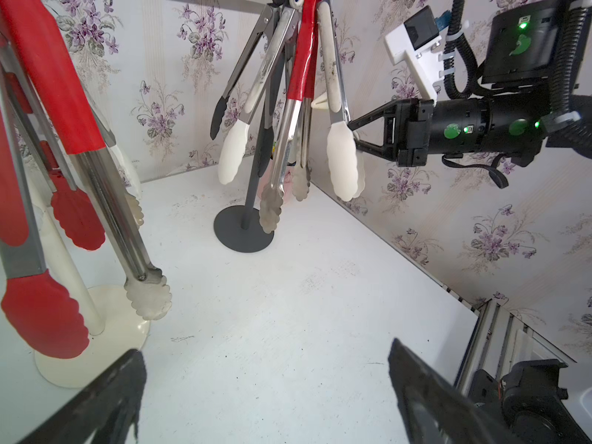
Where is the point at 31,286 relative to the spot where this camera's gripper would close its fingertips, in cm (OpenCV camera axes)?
(-14.1, -1.5, 3.1)

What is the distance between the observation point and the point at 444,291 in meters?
0.634

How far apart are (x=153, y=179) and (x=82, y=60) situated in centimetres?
27.7

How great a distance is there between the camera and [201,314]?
40.2 centimetres

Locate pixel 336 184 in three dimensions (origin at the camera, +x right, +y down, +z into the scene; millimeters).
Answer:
(50, -46, 329)

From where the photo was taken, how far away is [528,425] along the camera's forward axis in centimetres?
34.6

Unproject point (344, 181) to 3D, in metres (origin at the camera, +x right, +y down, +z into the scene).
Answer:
(0.058, -0.048, 0.323)

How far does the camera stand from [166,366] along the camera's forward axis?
0.336 meters

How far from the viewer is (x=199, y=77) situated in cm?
57.0

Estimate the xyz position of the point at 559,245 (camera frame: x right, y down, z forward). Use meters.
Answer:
(0.526, 0.043, 0.568)

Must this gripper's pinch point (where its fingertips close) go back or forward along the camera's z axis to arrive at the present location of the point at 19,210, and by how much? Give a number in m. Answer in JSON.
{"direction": "forward", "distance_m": 0.020}

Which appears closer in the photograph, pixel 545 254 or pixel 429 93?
pixel 429 93

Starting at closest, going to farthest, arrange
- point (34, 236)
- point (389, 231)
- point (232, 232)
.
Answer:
point (34, 236), point (232, 232), point (389, 231)

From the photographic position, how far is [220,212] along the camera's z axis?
0.572 metres

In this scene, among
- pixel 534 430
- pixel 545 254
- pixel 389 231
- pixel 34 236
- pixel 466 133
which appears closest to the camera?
pixel 34 236

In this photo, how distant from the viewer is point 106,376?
7.2 centimetres

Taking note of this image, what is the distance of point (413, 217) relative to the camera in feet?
2.392

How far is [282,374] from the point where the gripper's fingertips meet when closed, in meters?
0.335

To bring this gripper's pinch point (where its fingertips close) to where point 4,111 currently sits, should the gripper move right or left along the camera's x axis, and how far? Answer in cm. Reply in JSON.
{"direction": "left", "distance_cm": 13.0}

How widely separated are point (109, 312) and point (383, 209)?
0.707m

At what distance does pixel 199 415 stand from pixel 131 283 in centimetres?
20.6

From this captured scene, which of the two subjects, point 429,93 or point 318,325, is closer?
point 429,93

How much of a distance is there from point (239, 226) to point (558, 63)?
500 millimetres

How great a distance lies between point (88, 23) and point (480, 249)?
0.915m

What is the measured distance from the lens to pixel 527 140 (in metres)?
0.276

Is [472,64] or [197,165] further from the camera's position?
[197,165]

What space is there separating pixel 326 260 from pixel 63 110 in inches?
20.12
